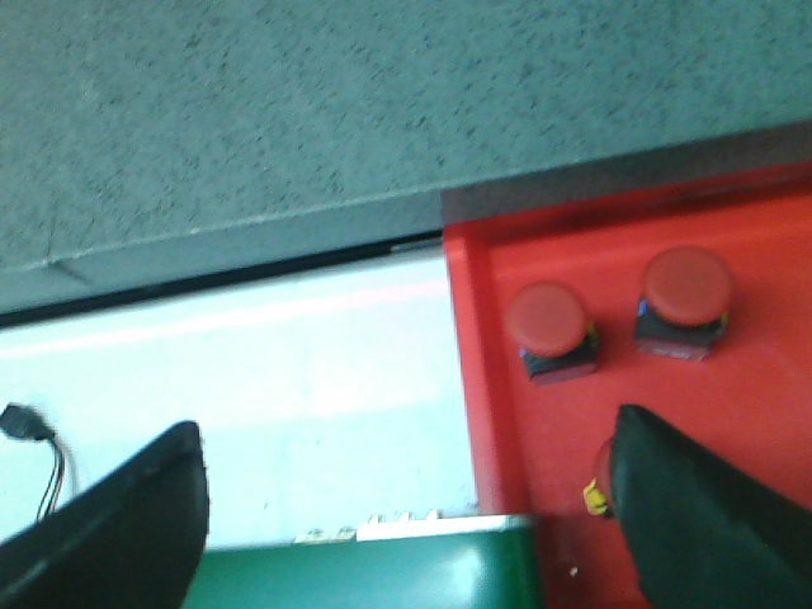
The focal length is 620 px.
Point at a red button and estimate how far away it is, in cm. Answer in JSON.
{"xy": [546, 317], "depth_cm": 29.1}
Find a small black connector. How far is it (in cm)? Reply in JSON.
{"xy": [20, 421], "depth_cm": 43.2}
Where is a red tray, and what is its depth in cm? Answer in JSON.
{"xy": [742, 400], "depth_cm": 32.4}
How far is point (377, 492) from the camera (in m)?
0.361
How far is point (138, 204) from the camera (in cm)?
36.2
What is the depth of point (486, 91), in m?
0.328
